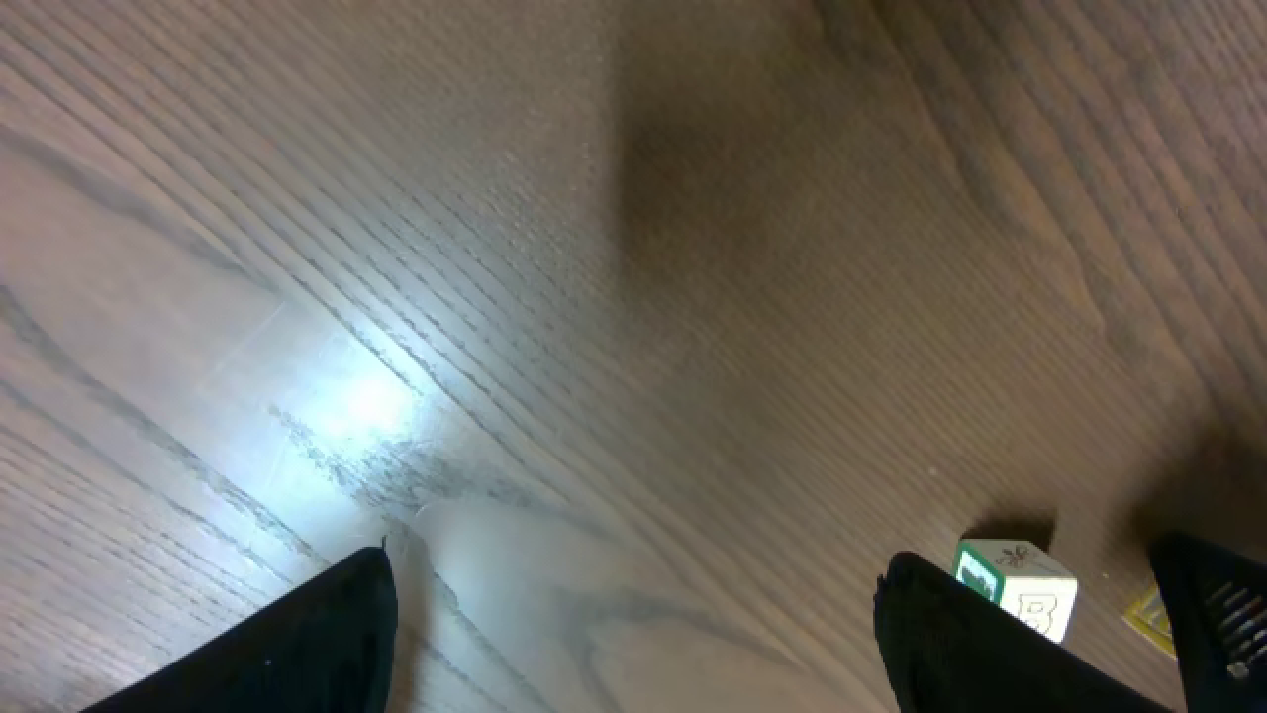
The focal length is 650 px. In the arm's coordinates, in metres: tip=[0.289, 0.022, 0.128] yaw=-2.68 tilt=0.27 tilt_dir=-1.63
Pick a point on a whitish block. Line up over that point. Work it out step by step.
Whitish block: pixel (1004, 567)
Going straight down, the gripper lands at: (582, 366)
Offset right in the image ≈ 0.159 m
Offset up in the image ≈ -0.078 m
Image right, in the arm's axes = (cos(yaw), sin(yaw)) = (cos(-2.68), sin(-2.68)) = (-0.895, -0.445)
Image up, in the arm's axes = (-sin(yaw), cos(yaw)) = (0.445, -0.895)
Move = offset right · image right + offset up · image up = 0.159 · (-0.895, -0.445) + (-0.078) · (0.445, -0.895) = (-0.177, -0.001) m
New position = tip + move = (0.289, 0.022) + (-0.177, -0.001) = (0.112, 0.021) m
Length of the move = √((-0.177)² + (-0.001)²) = 0.177 m
Already lined up (within 0.02 m)? 0.177 ≥ 0.02, so no
